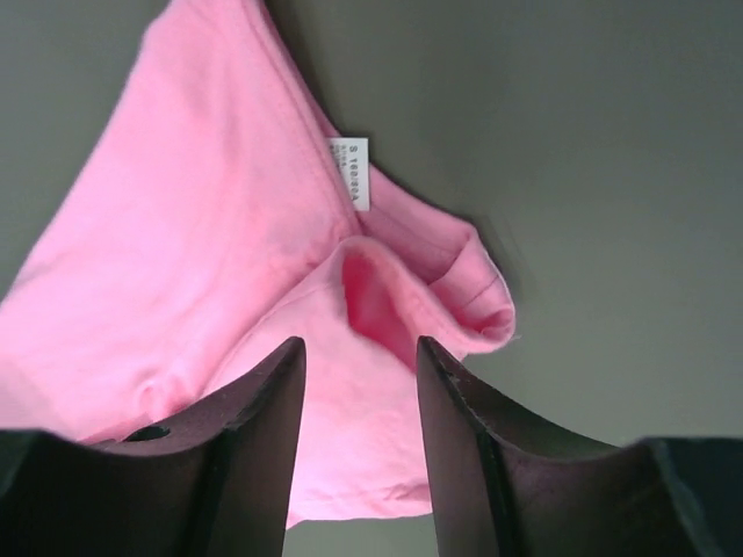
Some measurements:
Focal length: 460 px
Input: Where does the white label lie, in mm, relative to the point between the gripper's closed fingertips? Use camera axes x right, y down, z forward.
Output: [-5, -74, 37]
